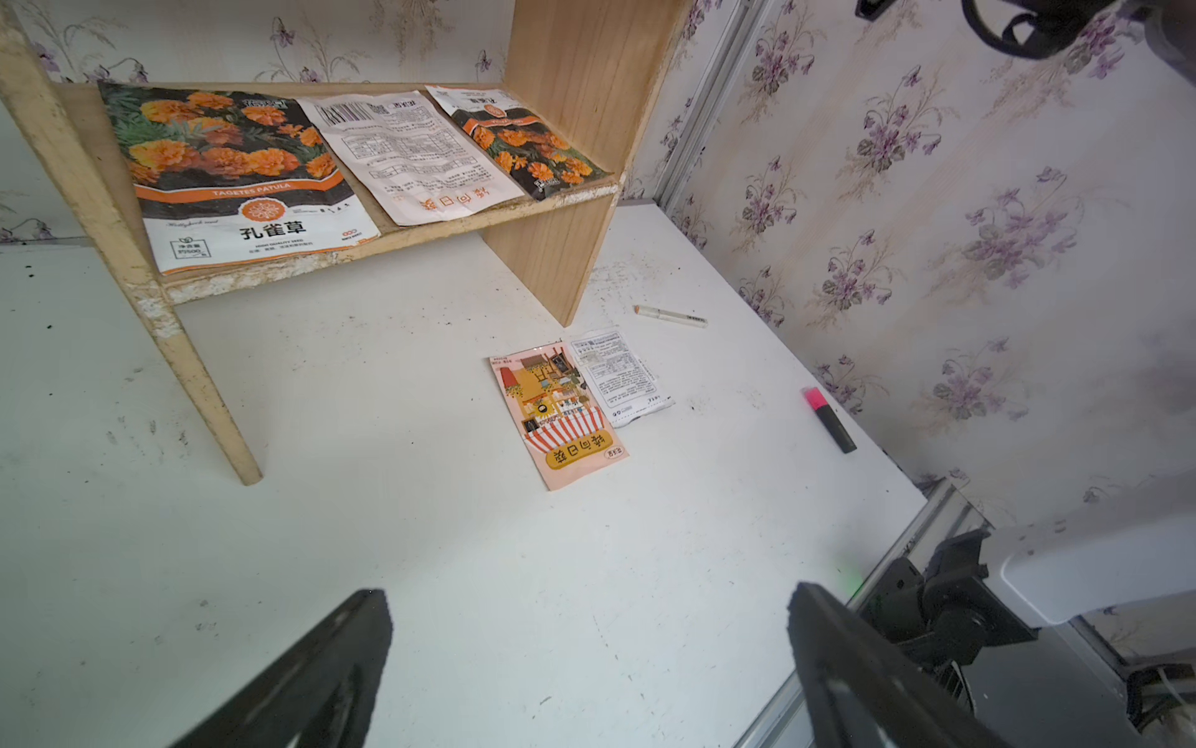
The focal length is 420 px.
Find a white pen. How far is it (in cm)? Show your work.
Pixel: (641, 310)
Opposite edges: (633, 308), (708, 324)
Span in pixels = √((708 − 633)² + (324 − 308)²) = 77 px
True span ≈ 13.4 cm
Distance from the camera = focal length × true span ÷ span in pixels = 420 × 13.4 ÷ 77 = 73.1 cm
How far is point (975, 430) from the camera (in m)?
0.648
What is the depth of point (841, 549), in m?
0.533
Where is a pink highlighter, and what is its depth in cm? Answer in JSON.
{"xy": [816, 398], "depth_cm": 68.2}
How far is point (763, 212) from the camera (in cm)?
82.6
